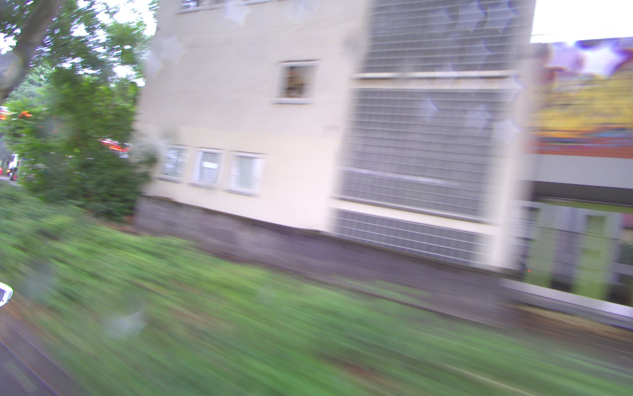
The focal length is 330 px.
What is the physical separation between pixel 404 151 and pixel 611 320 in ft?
17.0

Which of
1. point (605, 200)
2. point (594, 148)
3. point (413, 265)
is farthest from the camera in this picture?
point (605, 200)

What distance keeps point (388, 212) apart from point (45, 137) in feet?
48.4

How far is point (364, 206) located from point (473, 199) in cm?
254

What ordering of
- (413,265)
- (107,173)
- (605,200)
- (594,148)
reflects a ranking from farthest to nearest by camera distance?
(107,173)
(605,200)
(594,148)
(413,265)

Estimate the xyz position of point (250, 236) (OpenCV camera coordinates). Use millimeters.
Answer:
(-1615, 685, 7800)

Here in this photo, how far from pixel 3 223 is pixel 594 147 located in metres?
10.6

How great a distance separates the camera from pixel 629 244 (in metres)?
11.5

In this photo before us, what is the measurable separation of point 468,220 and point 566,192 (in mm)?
2553

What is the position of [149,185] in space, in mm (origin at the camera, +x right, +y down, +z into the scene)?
(-6034, -748, 11668)

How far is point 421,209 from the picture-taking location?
308 inches

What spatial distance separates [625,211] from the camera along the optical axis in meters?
7.47

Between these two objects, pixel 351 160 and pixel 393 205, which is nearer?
pixel 393 205

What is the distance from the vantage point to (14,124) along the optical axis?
49.1ft

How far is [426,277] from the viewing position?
571cm

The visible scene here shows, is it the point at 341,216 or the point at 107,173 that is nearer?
the point at 341,216

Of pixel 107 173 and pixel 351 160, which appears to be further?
pixel 107 173

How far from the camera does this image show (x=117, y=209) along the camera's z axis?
10.6 meters

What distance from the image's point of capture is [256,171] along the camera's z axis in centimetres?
991

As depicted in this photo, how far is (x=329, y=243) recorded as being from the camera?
6730mm

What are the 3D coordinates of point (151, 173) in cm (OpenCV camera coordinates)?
(-601, -115, 1171)

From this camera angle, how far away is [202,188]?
10.6m

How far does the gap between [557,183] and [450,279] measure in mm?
3653
